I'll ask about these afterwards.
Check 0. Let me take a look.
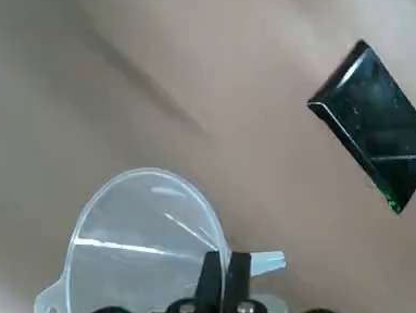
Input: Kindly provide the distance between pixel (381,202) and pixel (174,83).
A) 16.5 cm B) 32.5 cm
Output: B)
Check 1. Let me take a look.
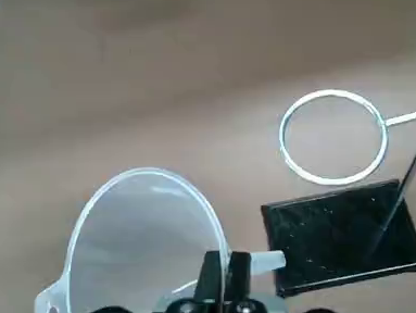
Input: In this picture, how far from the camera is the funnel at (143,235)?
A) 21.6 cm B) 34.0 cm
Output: A)
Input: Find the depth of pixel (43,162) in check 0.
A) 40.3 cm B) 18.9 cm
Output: A)
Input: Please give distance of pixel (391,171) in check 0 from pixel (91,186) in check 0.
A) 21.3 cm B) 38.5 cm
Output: B)
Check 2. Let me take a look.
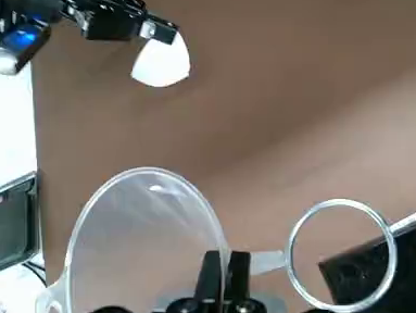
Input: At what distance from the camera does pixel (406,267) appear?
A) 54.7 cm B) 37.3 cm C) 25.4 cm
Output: A)
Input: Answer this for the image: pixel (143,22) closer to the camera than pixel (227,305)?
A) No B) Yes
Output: A)
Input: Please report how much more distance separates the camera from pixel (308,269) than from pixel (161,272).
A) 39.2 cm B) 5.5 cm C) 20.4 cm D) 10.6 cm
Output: A)
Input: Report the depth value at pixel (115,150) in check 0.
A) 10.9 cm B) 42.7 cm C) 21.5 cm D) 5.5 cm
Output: B)
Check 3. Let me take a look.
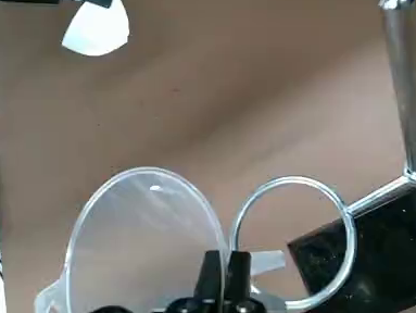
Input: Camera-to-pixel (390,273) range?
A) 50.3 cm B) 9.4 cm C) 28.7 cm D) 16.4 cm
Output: A)
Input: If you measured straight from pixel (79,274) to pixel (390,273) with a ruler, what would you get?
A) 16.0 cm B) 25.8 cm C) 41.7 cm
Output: C)
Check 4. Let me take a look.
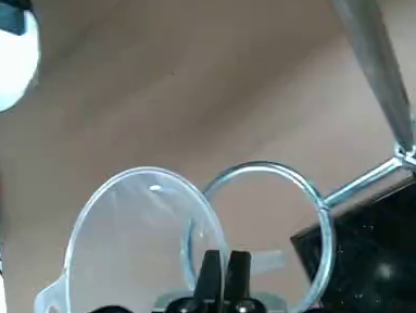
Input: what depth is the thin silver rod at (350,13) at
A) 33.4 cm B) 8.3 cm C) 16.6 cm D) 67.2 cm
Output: B)
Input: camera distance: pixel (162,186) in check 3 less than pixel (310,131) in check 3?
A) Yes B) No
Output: A)
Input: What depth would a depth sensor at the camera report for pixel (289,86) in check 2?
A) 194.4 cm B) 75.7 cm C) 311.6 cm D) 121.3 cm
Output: B)
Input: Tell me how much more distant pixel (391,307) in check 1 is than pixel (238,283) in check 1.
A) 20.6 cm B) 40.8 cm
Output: B)
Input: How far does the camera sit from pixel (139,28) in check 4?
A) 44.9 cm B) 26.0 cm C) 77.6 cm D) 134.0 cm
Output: C)
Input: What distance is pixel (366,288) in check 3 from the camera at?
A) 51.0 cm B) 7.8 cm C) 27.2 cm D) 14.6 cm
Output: A)
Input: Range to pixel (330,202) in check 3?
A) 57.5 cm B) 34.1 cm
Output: A)
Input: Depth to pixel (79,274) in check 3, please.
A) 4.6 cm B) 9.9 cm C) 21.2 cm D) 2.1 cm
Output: C)
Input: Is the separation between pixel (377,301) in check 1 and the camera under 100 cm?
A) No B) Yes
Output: B)
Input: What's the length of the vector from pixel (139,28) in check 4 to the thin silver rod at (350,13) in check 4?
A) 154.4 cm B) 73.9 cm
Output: B)
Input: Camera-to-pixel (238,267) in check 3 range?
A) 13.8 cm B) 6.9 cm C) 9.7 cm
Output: A)
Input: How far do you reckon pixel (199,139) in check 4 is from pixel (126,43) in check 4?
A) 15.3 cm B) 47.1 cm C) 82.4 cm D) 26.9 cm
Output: D)
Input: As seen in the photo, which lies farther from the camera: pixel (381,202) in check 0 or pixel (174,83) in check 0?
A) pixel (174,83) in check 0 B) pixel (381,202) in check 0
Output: B)
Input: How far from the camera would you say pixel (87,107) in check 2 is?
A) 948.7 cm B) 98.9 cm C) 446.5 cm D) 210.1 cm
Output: B)
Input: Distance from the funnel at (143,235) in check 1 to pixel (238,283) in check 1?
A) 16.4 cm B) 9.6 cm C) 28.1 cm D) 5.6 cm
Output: B)
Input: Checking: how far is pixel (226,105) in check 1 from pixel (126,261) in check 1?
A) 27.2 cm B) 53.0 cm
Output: B)
